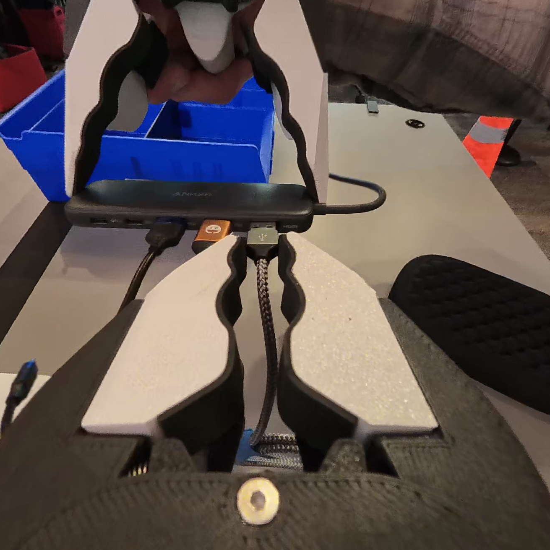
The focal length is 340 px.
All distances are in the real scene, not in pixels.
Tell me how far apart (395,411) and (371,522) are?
0.023 metres

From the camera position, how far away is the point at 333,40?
253 mm

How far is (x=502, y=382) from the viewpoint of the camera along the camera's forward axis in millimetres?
296

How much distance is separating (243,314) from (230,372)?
0.261 meters

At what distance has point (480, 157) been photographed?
131.1cm

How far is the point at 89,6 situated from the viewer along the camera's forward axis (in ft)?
0.490

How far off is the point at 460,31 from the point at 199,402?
0.314 m

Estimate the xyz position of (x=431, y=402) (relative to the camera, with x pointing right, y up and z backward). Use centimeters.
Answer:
(3.0, -2.5, -6.9)

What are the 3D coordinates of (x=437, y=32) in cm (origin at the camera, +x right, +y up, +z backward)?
(11.9, 17.8, -25.1)

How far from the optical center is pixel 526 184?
188.5cm

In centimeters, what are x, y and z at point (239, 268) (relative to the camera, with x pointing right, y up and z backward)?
(-1.3, 0.2, -12.1)

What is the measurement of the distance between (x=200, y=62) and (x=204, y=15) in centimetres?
4.3

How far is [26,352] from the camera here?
0.951ft

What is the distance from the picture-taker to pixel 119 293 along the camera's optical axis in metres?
0.337

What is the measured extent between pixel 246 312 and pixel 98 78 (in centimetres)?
22.9

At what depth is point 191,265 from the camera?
0.106 meters

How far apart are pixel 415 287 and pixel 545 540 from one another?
314 millimetres

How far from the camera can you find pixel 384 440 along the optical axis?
63mm
